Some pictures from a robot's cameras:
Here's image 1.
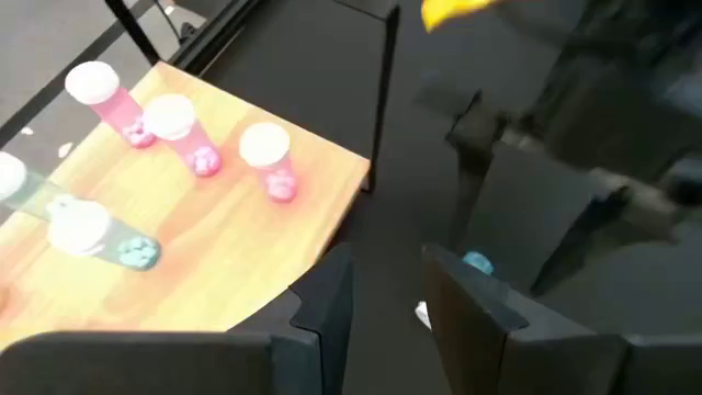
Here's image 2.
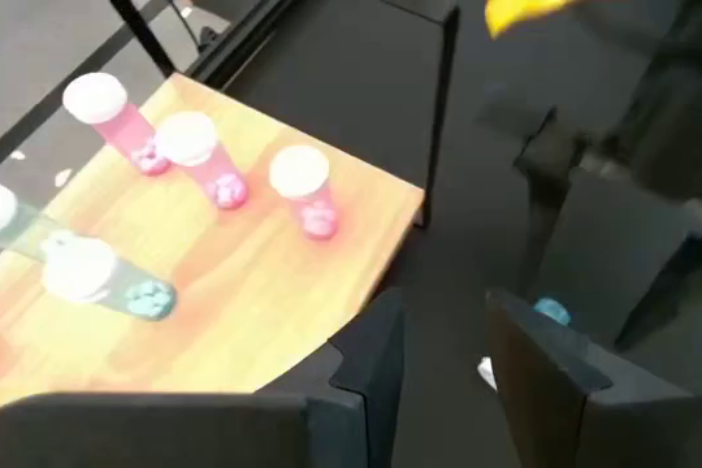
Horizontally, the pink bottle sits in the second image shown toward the left.
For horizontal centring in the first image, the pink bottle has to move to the right.
